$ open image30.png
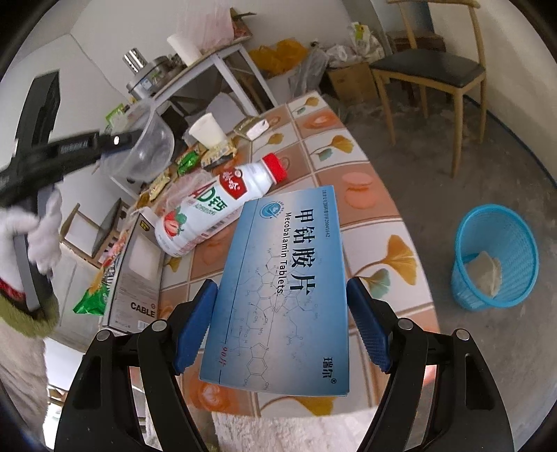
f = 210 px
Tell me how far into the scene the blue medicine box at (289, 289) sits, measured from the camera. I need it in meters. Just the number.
0.106
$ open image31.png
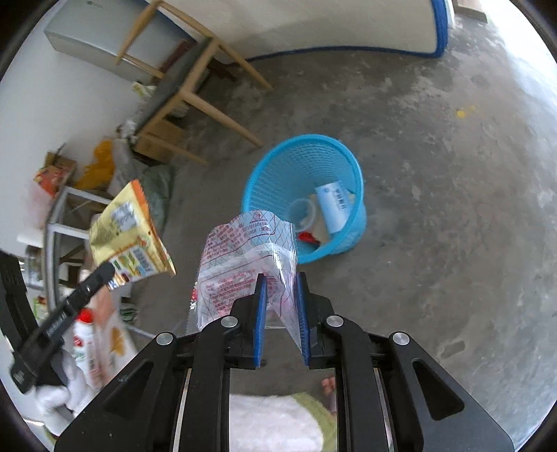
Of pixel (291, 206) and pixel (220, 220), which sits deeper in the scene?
pixel (220, 220)
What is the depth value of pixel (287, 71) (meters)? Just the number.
0.817
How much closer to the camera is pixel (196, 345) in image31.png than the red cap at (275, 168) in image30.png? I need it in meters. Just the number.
0.206
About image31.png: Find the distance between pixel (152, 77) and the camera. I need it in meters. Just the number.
0.772
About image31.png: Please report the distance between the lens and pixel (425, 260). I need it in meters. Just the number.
0.418
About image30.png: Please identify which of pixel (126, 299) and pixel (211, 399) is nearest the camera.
pixel (211, 399)
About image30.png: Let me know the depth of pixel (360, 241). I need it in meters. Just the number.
0.196
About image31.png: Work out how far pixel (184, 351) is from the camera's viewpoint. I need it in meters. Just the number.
0.064
